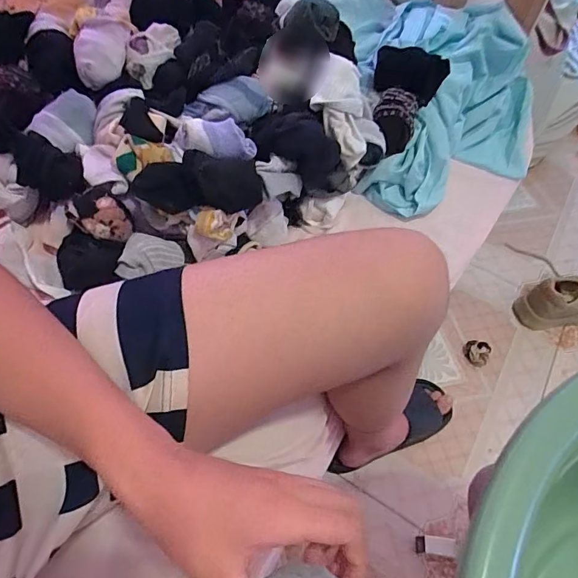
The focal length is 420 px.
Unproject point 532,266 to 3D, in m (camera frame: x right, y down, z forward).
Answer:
(0.606, -0.056, 1.054)

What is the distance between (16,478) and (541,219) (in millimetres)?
1256

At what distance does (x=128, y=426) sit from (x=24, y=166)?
0.41 metres

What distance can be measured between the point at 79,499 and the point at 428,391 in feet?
2.18

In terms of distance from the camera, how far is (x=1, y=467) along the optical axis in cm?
31.3

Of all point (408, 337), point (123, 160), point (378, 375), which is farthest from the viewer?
point (123, 160)

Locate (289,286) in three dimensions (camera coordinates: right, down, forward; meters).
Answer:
(0.000, -0.002, 0.332)

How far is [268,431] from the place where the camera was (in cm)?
45.5

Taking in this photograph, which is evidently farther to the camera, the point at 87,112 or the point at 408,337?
the point at 87,112

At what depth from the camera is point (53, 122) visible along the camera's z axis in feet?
1.79

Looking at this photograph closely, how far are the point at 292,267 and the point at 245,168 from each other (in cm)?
20.6

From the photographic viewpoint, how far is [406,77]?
60.2 cm

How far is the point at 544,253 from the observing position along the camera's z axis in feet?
3.51

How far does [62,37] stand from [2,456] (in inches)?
23.21

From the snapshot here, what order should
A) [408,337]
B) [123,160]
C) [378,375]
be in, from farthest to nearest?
[123,160] → [378,375] → [408,337]

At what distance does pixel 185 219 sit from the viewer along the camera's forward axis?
1.710 ft

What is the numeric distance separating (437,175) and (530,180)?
77.5 cm

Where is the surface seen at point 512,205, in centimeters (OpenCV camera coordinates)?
(61.1, -22.9, 115.8)

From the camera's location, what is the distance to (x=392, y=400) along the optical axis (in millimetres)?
484

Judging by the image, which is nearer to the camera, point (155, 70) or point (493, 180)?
point (155, 70)

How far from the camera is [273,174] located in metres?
0.53

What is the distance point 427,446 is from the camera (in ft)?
2.63
